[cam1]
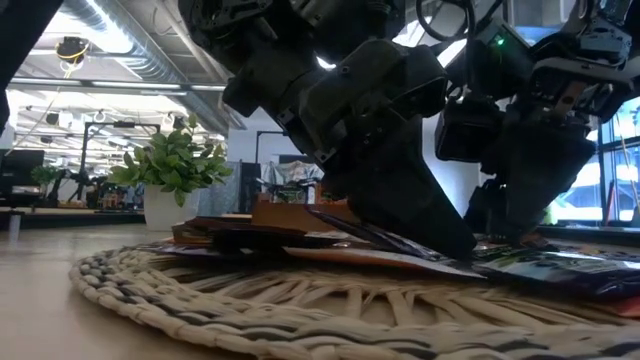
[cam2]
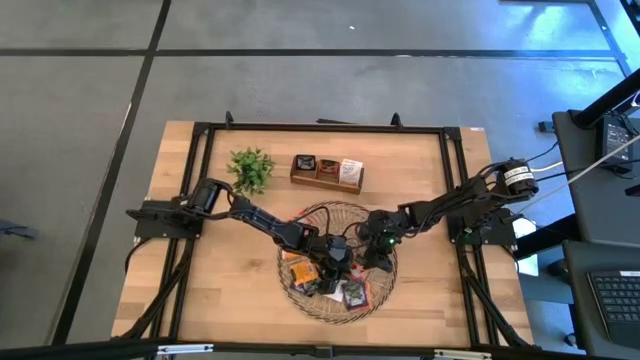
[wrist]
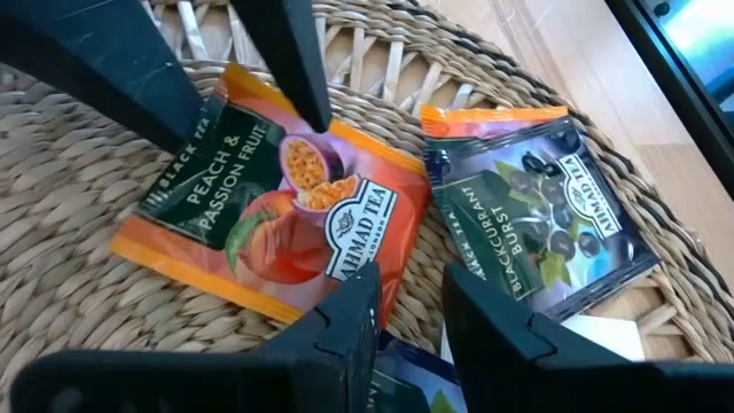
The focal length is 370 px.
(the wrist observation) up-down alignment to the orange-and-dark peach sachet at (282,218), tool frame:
Up 1.8 centimetres.
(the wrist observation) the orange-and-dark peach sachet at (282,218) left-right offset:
Left 3.4 centimetres.
